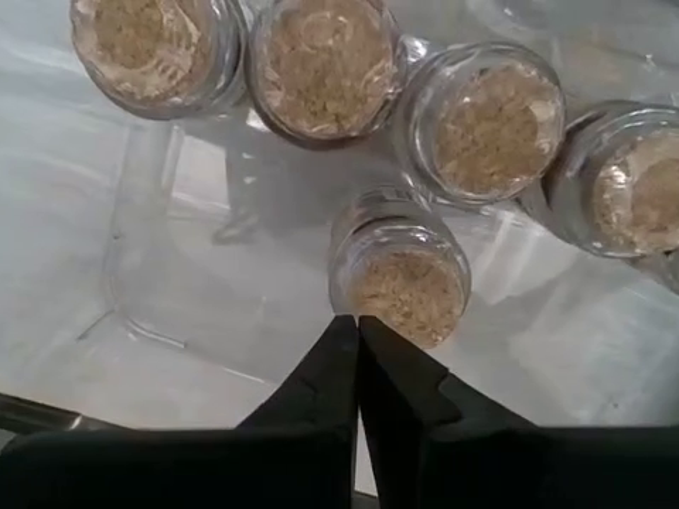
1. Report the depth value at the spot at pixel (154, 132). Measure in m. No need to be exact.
0.17 m
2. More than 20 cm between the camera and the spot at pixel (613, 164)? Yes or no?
no
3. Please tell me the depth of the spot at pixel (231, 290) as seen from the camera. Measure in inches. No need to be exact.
8 in
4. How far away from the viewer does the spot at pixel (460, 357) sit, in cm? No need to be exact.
20 cm
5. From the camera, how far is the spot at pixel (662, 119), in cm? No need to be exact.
11 cm
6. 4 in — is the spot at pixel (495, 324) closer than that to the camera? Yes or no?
no
